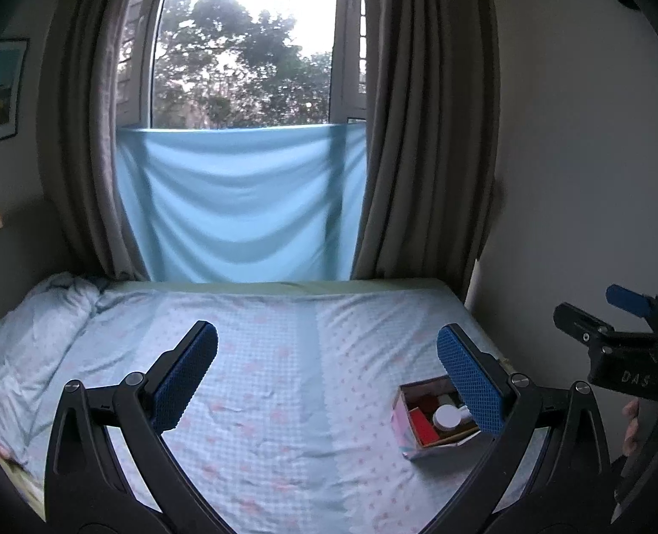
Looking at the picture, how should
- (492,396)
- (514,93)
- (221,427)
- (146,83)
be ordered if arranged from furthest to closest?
(146,83), (514,93), (221,427), (492,396)

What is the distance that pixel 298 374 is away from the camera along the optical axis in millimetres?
678

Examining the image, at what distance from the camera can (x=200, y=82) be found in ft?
2.784

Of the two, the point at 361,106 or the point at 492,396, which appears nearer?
the point at 492,396

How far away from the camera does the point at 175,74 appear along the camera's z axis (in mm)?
799

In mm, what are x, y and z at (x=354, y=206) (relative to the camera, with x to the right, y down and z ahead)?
(114, -270, 1153)

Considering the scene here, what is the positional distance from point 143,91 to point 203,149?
18.67 inches

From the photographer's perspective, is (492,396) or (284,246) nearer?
(492,396)

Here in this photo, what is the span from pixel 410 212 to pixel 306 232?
1.553 feet

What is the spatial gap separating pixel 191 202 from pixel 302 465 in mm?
1096

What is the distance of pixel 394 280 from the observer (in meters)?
1.099

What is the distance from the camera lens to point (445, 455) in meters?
0.449

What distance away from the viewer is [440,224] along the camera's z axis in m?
1.044

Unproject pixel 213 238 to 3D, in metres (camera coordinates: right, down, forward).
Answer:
(-0.542, -0.128, 1.143)

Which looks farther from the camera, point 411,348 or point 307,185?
point 307,185

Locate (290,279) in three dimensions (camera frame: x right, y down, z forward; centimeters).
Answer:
(-19.1, 6.1, 129.1)

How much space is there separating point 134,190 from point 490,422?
139.8 centimetres

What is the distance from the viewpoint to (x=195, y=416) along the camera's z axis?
20.46 inches

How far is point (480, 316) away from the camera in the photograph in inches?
41.06

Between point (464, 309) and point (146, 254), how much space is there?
1.490 meters

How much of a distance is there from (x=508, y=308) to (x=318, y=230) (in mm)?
903

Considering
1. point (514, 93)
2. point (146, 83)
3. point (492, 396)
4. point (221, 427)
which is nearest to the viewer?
point (492, 396)

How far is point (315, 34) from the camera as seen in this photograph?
810mm
